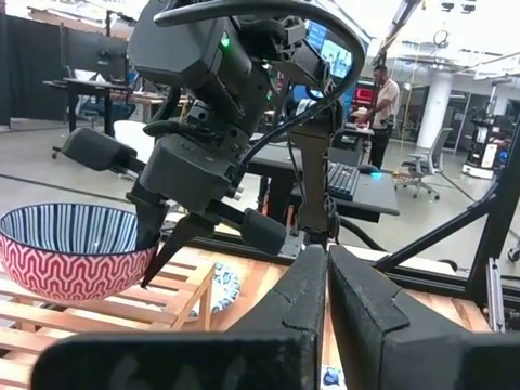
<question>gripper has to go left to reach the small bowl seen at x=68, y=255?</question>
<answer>Yes</answer>
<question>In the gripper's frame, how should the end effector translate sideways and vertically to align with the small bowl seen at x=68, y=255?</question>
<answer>Left by 6.6 inches / down by 2.5 inches.</answer>
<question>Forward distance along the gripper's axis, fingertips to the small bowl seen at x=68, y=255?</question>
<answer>Approximately 4.6 inches.</answer>
